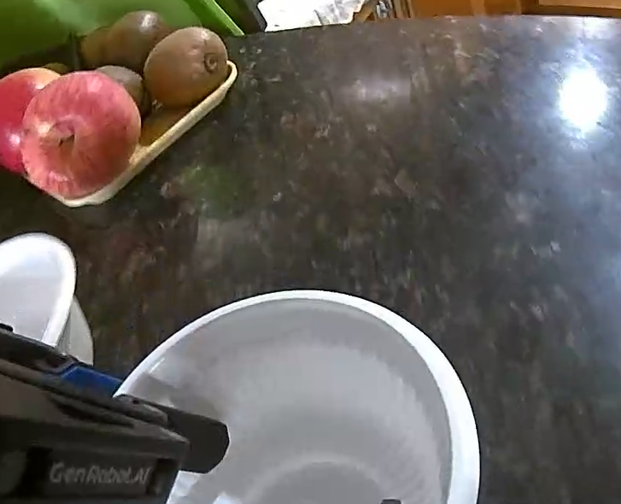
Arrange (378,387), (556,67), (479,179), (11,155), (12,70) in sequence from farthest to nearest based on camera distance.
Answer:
(12,70) → (11,155) → (556,67) → (479,179) → (378,387)

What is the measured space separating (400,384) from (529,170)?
0.18 meters

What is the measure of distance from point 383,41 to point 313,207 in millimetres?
167

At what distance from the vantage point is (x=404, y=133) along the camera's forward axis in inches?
13.64

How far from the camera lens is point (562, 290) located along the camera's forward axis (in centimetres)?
24.4

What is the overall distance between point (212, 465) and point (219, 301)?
0.14 m

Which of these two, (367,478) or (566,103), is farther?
(566,103)

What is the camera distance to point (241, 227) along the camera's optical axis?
13.25 inches

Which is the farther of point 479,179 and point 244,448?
point 479,179

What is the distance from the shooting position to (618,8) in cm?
209.3

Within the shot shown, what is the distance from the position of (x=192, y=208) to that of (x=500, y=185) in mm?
172

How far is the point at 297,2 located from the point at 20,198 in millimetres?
565

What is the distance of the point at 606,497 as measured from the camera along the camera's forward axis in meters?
0.18

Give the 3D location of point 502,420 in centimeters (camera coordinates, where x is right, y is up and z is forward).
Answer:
(6.8, -6.0, 21.4)

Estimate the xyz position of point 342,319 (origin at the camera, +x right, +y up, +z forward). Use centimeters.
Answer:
(0.9, -1.8, 17.2)

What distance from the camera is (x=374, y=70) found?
15.96 inches

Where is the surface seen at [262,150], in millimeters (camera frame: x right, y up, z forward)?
(-30, 61, 380)

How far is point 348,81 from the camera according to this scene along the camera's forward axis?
1.327ft

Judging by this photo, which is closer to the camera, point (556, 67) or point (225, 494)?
point (225, 494)

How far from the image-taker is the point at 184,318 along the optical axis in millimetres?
307

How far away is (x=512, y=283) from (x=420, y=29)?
0.798 feet

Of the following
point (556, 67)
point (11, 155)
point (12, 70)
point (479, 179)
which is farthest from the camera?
point (12, 70)

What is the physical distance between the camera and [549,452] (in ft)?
0.66
